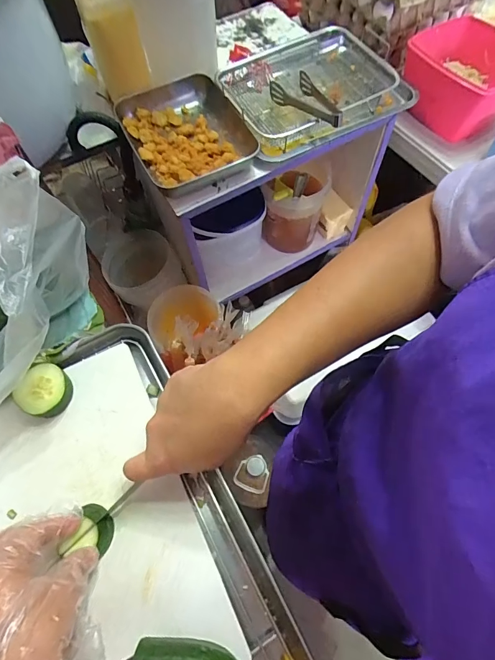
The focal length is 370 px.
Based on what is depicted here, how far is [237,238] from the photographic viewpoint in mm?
888

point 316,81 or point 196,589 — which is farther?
point 316,81

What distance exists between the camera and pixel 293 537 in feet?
1.594

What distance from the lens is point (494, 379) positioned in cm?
16.8

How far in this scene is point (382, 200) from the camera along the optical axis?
3.837 feet

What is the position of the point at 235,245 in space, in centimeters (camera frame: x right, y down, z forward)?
(-2.8, -20.5, 90.9)

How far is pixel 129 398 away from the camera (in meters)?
0.348

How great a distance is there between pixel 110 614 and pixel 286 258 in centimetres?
87.7

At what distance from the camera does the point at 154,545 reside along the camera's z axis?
11.86 inches

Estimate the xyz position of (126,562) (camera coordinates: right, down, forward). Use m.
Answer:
(-0.096, 0.184, 0.296)

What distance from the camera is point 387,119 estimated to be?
27.99 inches

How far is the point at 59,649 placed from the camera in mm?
200

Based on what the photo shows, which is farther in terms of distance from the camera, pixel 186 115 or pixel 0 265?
pixel 186 115

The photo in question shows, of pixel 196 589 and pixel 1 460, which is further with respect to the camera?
pixel 1 460

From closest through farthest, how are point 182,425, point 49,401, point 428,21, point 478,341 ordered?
point 478,341 < point 182,425 < point 49,401 < point 428,21

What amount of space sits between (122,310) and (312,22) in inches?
32.05

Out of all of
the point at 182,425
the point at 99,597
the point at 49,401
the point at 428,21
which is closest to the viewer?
the point at 182,425

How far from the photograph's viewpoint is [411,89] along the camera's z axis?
704mm

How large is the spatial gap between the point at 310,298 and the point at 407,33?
87.7 cm

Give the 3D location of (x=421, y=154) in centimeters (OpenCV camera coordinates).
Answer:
(36.2, -36.5, 77.6)

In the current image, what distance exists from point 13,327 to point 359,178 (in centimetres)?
83.9

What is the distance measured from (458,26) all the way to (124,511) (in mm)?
1037

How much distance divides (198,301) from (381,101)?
557 mm
